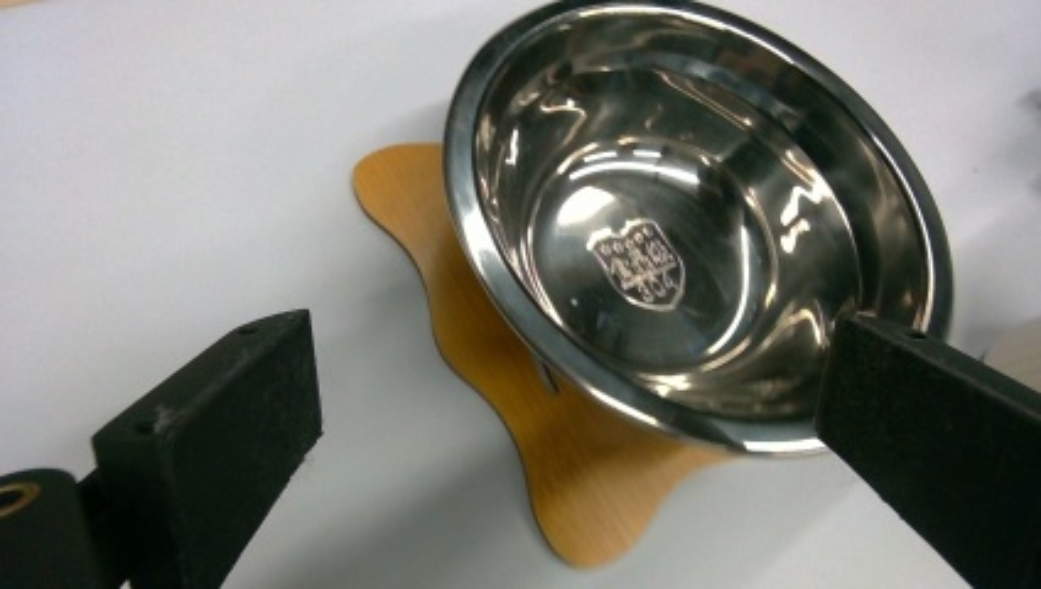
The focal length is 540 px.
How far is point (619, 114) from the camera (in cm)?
17.7
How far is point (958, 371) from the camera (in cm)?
6.6
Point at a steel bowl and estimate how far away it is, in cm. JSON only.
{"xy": [691, 204], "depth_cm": 18.2}
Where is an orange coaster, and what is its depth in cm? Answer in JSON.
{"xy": [605, 467], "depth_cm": 14.7}
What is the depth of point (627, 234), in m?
0.178
